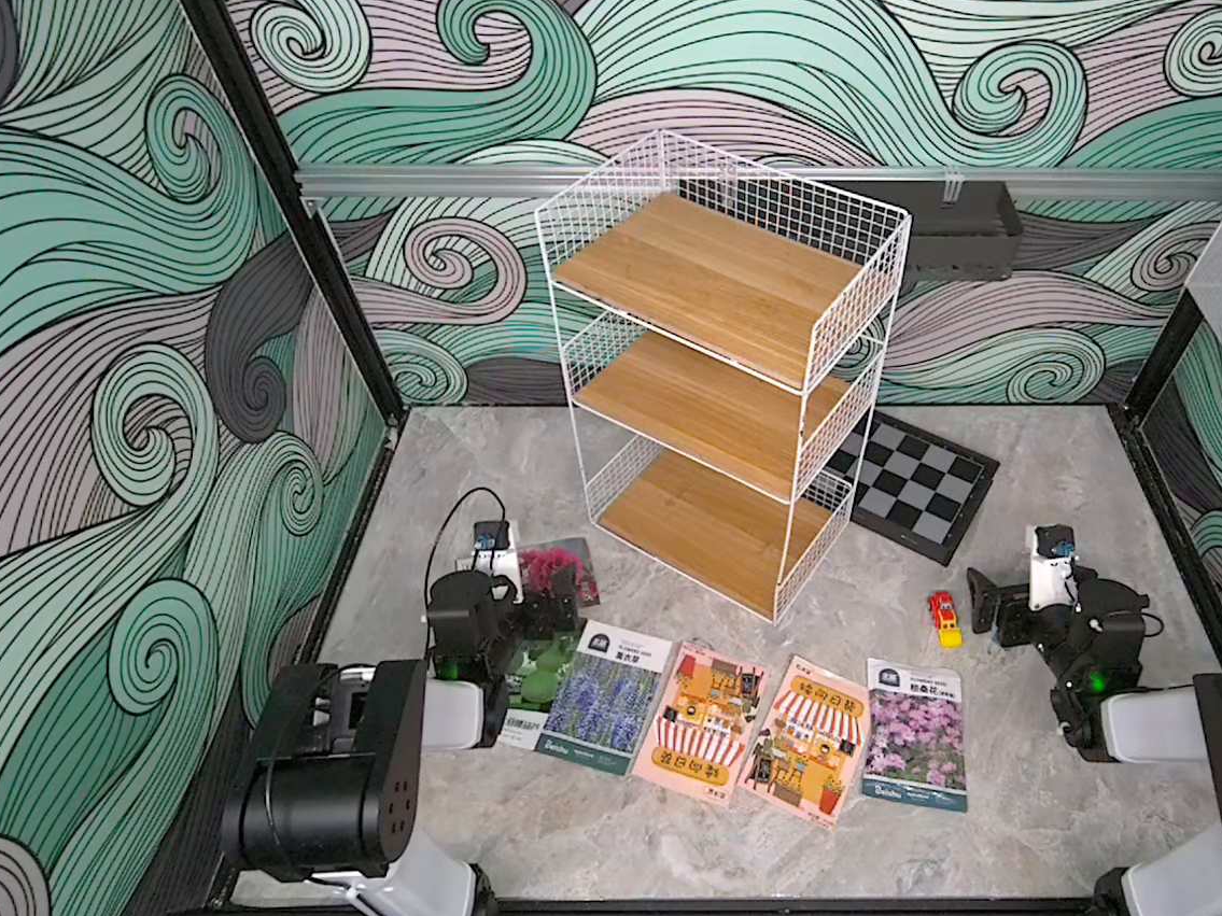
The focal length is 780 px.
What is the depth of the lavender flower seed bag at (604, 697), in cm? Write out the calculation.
Physical size ≈ 12.2 cm
Edges: (556, 684), (652, 710)
Size in pixels = √((652 - 556)² + (710 - 684)²) = 99 px
Distance = focal length × physical size / size in pixels = 780 × 12.2 / 99 = 96.1 cm
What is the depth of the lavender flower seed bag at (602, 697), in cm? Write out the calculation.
Physical size ≈ 17.2 cm
Edges: (583, 768), (621, 626)
Size in pixels = √((621 - 583)² + (768 - 626)²) = 147 px
Distance = focal length × physical size / size in pixels = 780 × 17.2 / 147 = 91.3 cm
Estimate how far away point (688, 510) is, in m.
1.10
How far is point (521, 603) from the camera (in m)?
0.86
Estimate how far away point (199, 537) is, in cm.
83.1
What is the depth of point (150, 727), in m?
0.76
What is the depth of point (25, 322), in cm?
62.7
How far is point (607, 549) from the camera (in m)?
1.08
